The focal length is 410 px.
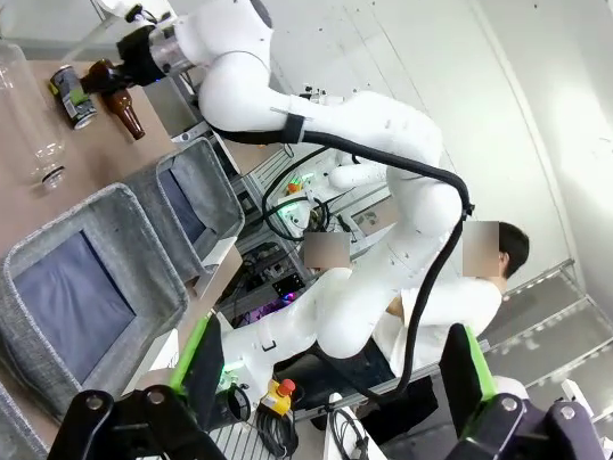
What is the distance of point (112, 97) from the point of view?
76.3 centimetres

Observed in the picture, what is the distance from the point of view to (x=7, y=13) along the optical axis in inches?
59.97

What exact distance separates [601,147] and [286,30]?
2562 millimetres

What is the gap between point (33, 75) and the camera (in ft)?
1.943

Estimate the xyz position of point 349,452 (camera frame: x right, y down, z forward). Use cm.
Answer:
(12.9, 67.4, 112.3)

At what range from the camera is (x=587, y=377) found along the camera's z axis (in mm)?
2460

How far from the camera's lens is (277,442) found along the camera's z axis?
100.0 centimetres

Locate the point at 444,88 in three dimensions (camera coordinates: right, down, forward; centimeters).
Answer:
(114.9, -117.8, 316.8)

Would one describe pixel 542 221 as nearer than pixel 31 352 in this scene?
No

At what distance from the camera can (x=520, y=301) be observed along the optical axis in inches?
138.88

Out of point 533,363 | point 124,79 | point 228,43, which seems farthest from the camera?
point 533,363

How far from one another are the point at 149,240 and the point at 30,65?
0.412m

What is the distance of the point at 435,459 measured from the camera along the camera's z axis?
2775mm

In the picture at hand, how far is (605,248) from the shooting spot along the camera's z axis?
2.586 metres

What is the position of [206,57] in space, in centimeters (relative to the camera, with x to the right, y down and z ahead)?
(-14.7, -25.4, 56.2)

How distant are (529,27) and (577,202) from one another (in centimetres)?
143.3

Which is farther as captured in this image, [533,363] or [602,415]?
[533,363]

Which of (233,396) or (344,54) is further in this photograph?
(344,54)

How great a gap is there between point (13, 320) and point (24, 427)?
105mm

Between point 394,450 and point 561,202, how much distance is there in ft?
8.407

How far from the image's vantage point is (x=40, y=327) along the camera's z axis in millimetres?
430

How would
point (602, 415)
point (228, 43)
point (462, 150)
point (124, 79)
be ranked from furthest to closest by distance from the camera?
point (462, 150) > point (602, 415) > point (124, 79) > point (228, 43)

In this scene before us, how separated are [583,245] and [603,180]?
0.937 meters
